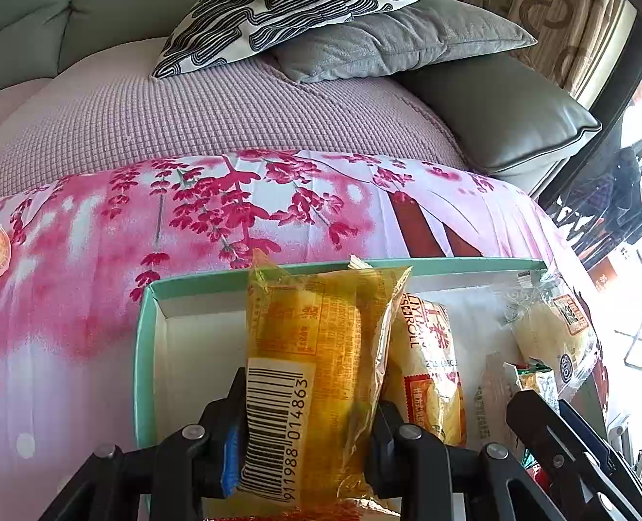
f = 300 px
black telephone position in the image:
Not in the image.
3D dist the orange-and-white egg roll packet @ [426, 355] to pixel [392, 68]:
39.5 centimeters.
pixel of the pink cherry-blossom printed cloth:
[212, 219]
